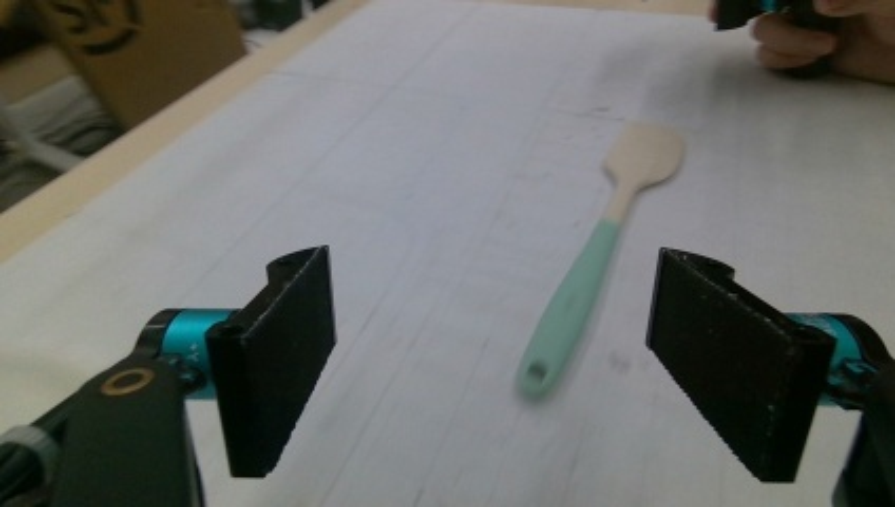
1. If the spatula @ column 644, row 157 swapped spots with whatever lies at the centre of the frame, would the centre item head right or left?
Right.
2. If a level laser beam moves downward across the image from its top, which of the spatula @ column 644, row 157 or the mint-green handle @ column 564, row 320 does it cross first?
The spatula.
